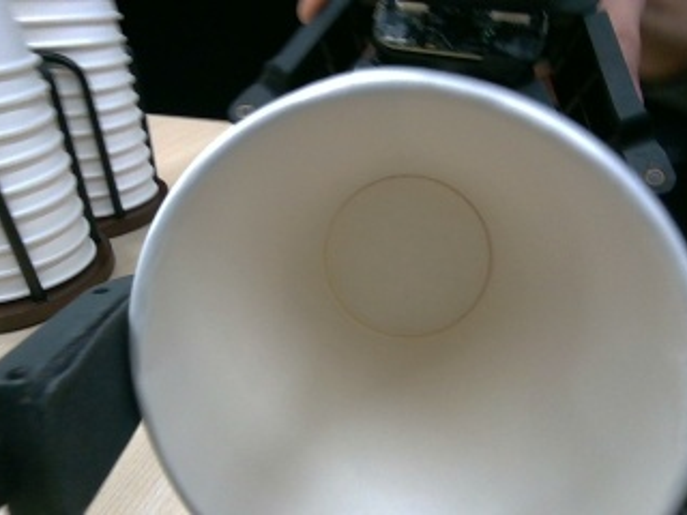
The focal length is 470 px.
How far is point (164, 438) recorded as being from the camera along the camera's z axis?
7.0cm

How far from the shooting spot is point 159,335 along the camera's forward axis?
7.1 cm

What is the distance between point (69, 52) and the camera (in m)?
0.28

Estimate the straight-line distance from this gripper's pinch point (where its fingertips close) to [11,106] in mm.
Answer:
221

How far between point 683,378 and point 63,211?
0.965ft

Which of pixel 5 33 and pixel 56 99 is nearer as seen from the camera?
pixel 5 33

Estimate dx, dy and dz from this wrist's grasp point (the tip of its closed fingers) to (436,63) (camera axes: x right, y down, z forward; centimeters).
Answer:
(2.2, -6.5, 2.5)

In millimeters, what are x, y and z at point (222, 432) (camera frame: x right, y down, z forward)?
(-20, 29, 77)

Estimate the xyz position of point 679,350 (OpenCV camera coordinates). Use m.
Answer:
(0.041, 0.011, 0.058)

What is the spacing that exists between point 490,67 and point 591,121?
32 mm

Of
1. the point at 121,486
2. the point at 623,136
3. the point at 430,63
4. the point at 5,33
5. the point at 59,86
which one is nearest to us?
the point at 623,136

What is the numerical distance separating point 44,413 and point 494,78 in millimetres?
123

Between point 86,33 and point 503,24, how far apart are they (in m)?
0.27

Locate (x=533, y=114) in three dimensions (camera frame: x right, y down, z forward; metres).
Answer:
(0.022, -0.017, 0.056)

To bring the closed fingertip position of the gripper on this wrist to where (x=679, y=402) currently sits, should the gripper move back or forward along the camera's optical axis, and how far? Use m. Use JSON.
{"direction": "back", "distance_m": 0.056}

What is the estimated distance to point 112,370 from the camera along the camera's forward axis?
0.07 metres

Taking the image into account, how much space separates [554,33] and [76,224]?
271mm

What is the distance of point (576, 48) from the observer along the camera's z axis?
4.47 inches

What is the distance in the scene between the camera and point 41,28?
26.5 centimetres

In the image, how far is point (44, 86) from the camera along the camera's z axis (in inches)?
9.68

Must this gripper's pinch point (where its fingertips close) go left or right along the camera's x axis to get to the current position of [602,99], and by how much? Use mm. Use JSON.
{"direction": "right", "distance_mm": 49}

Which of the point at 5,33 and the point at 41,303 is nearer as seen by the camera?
the point at 5,33

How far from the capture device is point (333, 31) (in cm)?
14.2

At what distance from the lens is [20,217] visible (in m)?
0.24

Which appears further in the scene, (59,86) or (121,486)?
(59,86)

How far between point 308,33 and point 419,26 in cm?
3.3

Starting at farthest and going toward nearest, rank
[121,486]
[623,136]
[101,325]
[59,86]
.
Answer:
[59,86]
[121,486]
[623,136]
[101,325]
